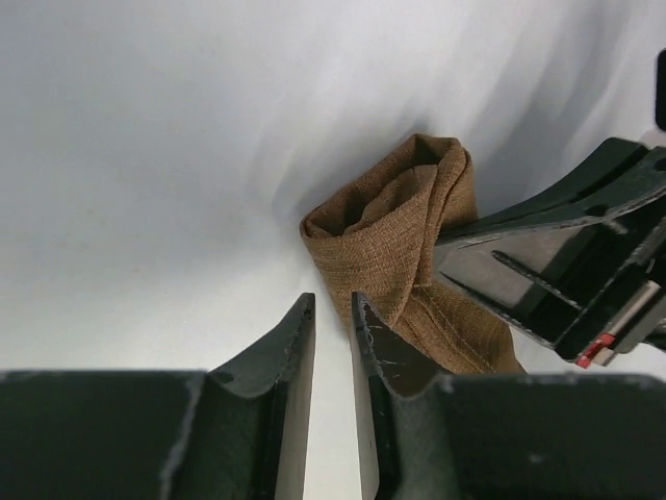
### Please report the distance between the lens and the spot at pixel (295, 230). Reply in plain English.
The spot at pixel (295, 230) appears at a camera distance of 16.1 centimeters.

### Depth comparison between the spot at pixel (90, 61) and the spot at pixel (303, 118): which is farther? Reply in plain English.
Comparing the spot at pixel (90, 61) with the spot at pixel (303, 118), the object at greater depth is the spot at pixel (303, 118).

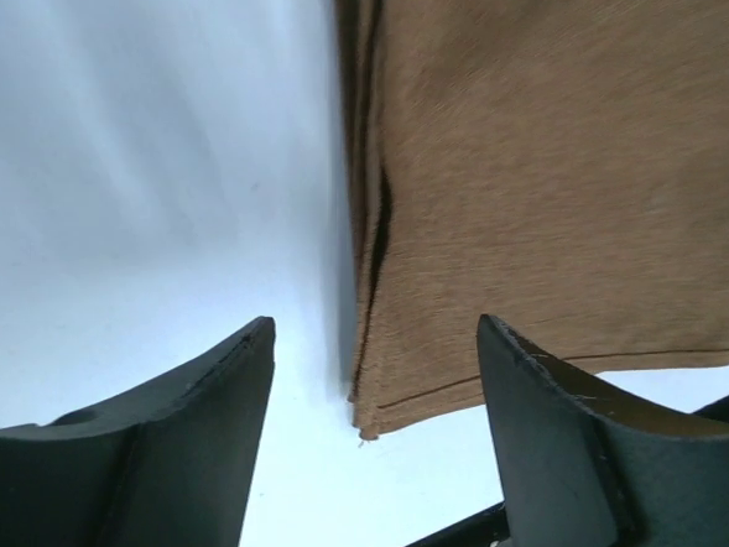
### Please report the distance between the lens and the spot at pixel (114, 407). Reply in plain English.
The spot at pixel (114, 407) appears at a camera distance of 8.1 centimeters.

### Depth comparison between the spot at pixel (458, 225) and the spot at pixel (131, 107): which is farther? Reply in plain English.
Comparing the spot at pixel (458, 225) with the spot at pixel (131, 107), the object at greater depth is the spot at pixel (458, 225).

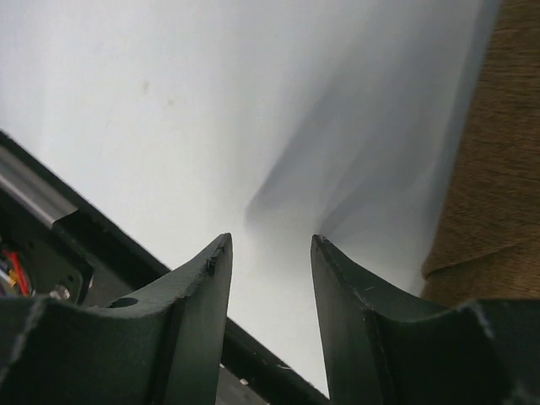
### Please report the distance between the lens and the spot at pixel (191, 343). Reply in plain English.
The spot at pixel (191, 343) appears at a camera distance of 7.9 centimeters.

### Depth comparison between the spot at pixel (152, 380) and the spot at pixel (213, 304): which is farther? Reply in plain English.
Comparing the spot at pixel (152, 380) with the spot at pixel (213, 304), the object at greater depth is the spot at pixel (213, 304).

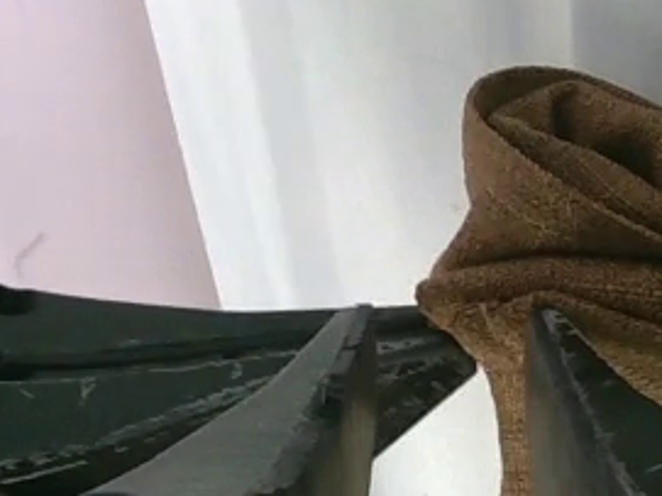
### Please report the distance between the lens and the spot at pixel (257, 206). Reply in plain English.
The spot at pixel (257, 206) appears at a camera distance of 52.3 centimeters.

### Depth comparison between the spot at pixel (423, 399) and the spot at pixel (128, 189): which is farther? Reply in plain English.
Comparing the spot at pixel (423, 399) with the spot at pixel (128, 189), the object at greater depth is the spot at pixel (128, 189).

